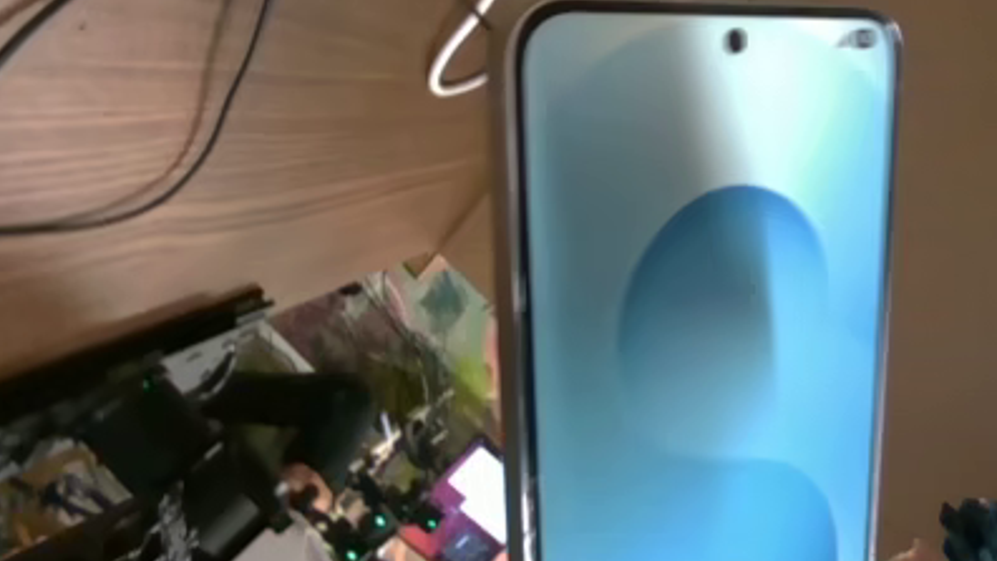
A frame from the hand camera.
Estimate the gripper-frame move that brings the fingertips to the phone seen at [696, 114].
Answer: 1.6 cm right, 3.8 cm up, 4.1 cm forward
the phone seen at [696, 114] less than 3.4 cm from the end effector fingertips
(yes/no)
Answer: no
